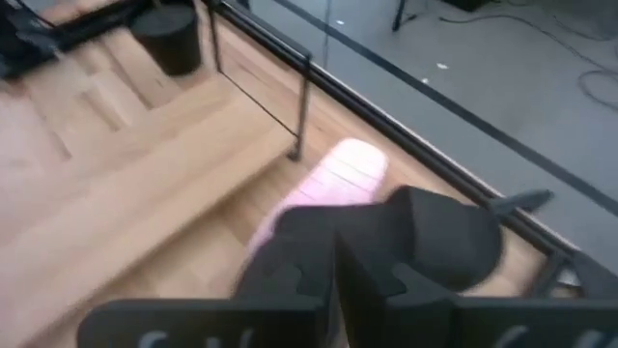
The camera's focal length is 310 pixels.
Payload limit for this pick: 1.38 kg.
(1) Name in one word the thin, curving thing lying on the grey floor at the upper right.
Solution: Cable
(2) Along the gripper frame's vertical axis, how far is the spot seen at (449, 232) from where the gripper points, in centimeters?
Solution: down: 10.9
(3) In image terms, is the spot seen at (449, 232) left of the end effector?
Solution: No.
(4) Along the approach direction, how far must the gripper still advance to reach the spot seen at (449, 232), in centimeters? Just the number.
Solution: 17.9
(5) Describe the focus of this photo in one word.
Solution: Blurry
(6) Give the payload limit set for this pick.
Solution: 1.38 kg
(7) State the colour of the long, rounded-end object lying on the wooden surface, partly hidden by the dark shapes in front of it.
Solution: The long, rounded-end object is pink.
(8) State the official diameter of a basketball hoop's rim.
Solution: A basketball hoop's rim is 18 inches, or about 46 cm, across on the inside.
